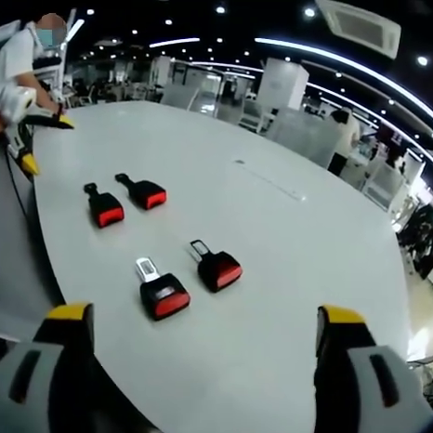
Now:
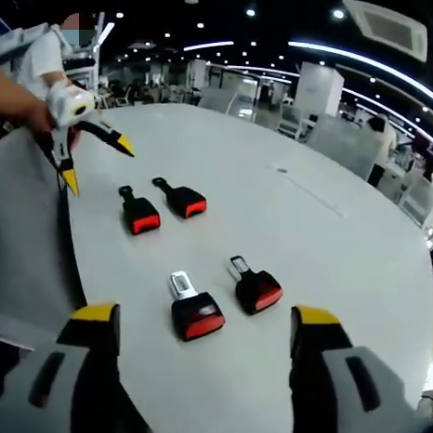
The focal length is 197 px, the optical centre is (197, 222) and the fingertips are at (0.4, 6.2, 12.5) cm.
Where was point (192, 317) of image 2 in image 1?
[160, 298]
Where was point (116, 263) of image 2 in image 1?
[85, 254]
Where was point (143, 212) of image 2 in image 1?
[108, 206]
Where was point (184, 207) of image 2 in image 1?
[145, 199]
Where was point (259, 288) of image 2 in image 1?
[219, 267]
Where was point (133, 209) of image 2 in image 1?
[98, 204]
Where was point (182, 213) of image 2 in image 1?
[144, 205]
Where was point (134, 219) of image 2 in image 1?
[99, 213]
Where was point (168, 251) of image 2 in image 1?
[133, 240]
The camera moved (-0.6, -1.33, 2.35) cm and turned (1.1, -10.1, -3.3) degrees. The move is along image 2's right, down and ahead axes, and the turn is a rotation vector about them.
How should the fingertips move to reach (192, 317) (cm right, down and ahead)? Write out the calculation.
Match in image 1: (160, 298)
Lens distortion: too large to triangulate
Depth ~ 18.7 cm
Right of the camera ~ -0.5 cm
Down from the camera ~ 9.8 cm
From the fingertips = (right, down, depth) - fingertips = (-0.5, 9.8, 18.7) - (0.4, 6.2, 12.5) = (-0.9, 3.6, 6.2) cm
Between the fingers? no
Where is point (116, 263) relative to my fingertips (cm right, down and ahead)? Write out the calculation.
Match in image 1: (85, 254)
Lens distortion: large, but it mostly cancels out here
Without the rotation = (85, 254) rotated by (-1.1, 10.1, 3.3) degrees = (125, 250)
Disparity in y = 250 - 263 = -13 px
Pixels from centre = 250 - 222 = 28 px
Depth = (focal length * move down - pixels from centre * move ahead) / disparity = (197 * (-1.33) - 28 * 2.35) / (-13) = (-262.01 - 65.8) / (-13) = -327.81 / (-13) = 25.2 cm
Right of the camera ~ -11.1 cm
Down from the camera ~ 5.6 cm
From the fingertips = (right, down, depth) - fingertips = (-11.1, 5.6, 25.2) - (0.4, 6.2, 12.5) = (-11.5, -0.6, 12.7) cm
Between the fingers? no
